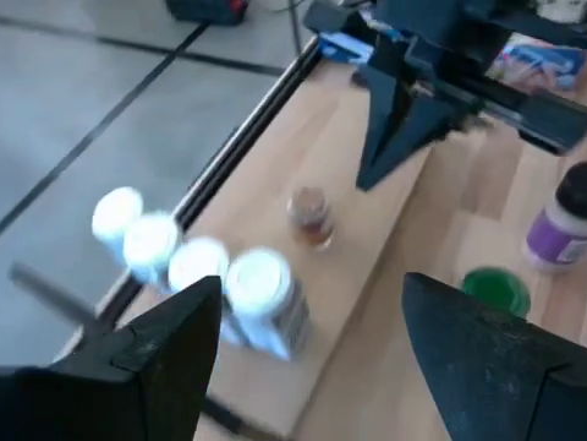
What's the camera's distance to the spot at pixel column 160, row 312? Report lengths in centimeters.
8
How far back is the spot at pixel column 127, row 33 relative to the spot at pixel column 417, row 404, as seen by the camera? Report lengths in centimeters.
218
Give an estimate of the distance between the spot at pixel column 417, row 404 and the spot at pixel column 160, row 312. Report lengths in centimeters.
33
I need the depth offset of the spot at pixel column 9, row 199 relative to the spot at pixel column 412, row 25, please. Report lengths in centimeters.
160
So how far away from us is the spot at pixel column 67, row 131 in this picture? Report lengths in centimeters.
202
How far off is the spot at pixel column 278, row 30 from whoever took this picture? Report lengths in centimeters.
224
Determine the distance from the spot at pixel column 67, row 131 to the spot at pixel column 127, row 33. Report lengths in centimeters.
90
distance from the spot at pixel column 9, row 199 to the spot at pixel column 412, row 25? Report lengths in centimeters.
213
